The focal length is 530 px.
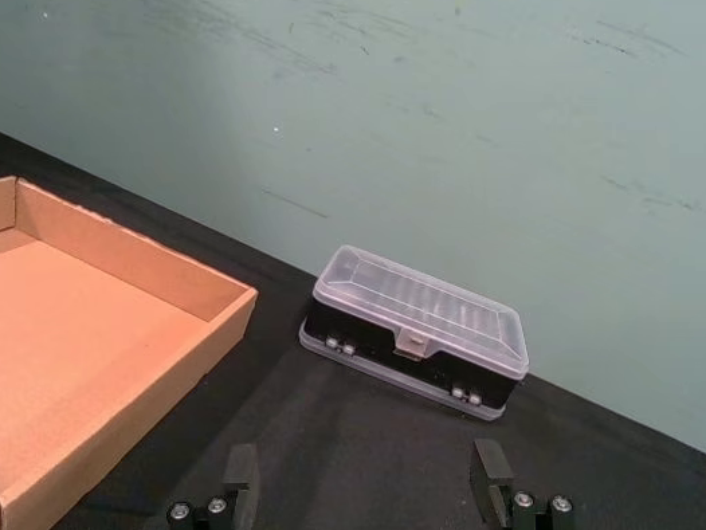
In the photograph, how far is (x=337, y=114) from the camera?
0.698 metres

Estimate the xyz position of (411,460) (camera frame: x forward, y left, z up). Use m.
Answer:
(0.317, -0.035, -0.118)

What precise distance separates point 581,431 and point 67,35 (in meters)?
0.850

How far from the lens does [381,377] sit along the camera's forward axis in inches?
14.79

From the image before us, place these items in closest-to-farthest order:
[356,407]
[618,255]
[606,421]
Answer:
[356,407]
[606,421]
[618,255]

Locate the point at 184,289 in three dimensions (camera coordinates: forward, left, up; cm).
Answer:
(35.9, 11.6, -1.7)

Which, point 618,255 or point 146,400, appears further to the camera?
point 618,255

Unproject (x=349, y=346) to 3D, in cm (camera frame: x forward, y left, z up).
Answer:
(36.6, 0.3, -5.7)

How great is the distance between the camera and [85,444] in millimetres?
200

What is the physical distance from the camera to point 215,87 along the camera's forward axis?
2.412ft

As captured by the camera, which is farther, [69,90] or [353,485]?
[69,90]

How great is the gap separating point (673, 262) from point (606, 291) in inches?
3.13

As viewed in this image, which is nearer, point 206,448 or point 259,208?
point 206,448

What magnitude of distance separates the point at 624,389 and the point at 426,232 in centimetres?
33.6

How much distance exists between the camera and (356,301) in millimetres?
360

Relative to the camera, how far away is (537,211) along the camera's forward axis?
0.666m

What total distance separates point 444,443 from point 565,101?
0.447 meters

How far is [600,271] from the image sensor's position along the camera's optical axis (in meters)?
0.668

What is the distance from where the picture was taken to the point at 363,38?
0.657m

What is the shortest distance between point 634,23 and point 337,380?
0.500 m

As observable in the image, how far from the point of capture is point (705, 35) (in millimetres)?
561

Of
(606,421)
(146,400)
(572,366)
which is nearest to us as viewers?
(146,400)

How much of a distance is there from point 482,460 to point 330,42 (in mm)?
621
